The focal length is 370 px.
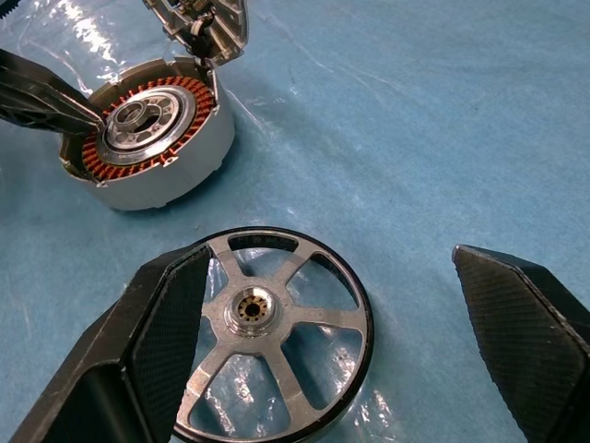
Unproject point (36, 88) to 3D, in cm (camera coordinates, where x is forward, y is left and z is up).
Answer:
(18.0, 12.7, 6.9)

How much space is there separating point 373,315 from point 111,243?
0.444ft

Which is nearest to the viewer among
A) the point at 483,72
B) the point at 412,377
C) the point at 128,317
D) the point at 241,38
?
the point at 128,317

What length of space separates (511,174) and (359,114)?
0.264 ft

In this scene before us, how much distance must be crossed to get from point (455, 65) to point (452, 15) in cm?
5.2

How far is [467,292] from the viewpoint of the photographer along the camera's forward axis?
0.096m

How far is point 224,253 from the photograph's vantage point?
147 mm

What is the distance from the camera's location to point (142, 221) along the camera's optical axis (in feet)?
0.623

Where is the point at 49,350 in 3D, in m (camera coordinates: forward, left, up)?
(0.161, 0.107, -0.055)

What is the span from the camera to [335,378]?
129mm

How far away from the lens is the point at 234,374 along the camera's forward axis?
137 mm

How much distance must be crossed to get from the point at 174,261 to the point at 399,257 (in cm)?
9.8

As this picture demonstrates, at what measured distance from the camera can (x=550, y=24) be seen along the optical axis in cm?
20.5

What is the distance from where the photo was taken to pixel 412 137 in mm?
182

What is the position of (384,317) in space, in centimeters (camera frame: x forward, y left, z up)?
(13.7, -3.5, -3.5)

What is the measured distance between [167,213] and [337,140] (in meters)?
0.097

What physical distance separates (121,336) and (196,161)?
0.410 feet

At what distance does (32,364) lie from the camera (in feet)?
0.521

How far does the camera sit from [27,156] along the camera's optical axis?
241 millimetres

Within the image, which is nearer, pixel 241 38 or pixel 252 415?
pixel 252 415

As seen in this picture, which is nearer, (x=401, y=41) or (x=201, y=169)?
(x=201, y=169)

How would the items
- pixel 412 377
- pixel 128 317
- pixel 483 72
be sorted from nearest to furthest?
pixel 128 317 < pixel 412 377 < pixel 483 72

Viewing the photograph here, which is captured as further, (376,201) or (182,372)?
(376,201)
